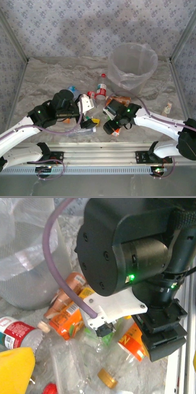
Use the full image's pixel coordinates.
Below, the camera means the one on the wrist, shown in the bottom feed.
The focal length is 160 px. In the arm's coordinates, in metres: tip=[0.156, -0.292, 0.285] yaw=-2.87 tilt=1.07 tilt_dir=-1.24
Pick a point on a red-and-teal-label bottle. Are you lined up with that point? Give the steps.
Red-and-teal-label bottle: at (9, 332)
Going straight down, the gripper lands at: (128, 393)
Offset right in the picture ≈ -0.242 m
Offset up in the picture ≈ 0.105 m
Picture right, in the arm's axes = (cos(yaw), sin(yaw)) = (cos(-2.87), sin(-2.87)) = (-0.963, -0.268)
Picture up, in the arm's axes = (-sin(yaw), cos(yaw)) = (0.268, -0.963)
Move = offset right × picture right + offset up × picture up = -0.242 × (-0.963, -0.268) + 0.105 × (0.268, -0.963) = (0.261, -0.036) m
New position = tip + move = (0.156, -0.292) + (0.261, -0.036) = (0.417, -0.328) m
Distance to move = √(0.261² + (-0.036)²) = 0.263 m
Lined up (within 0.02 m)? 0.263 ≥ 0.02, so no
